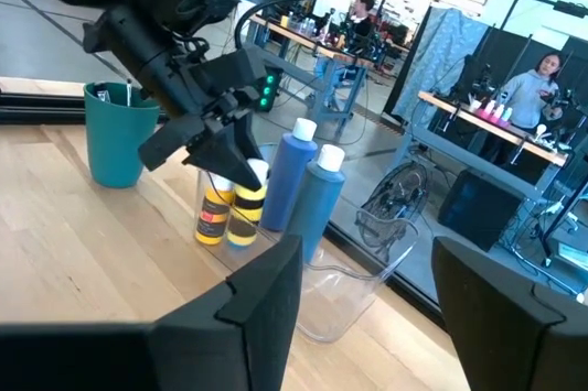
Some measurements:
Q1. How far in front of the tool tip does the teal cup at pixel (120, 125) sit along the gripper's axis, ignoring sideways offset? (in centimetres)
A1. About 33.7 centimetres, forward only.

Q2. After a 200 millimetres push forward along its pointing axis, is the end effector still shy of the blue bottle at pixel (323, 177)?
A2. yes

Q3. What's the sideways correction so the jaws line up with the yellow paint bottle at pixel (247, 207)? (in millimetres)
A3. Looks like 112 millimetres to the left.

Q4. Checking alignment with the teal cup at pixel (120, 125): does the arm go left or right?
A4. Left, no doubt.

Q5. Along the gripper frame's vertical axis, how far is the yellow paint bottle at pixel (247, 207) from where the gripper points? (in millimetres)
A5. Shift 103 millimetres down.

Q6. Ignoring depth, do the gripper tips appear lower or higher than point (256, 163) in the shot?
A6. In the shot, the gripper tips appear lower than point (256, 163).

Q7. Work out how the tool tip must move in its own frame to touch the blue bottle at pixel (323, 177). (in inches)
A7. You'd move 1.1 inches to the left, 2.7 inches down and 10.8 inches forward.

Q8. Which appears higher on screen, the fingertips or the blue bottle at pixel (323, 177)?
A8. The blue bottle at pixel (323, 177) is higher in the shot.

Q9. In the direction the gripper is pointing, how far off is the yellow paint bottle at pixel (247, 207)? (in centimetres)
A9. The yellow paint bottle at pixel (247, 207): 26.9 centimetres.

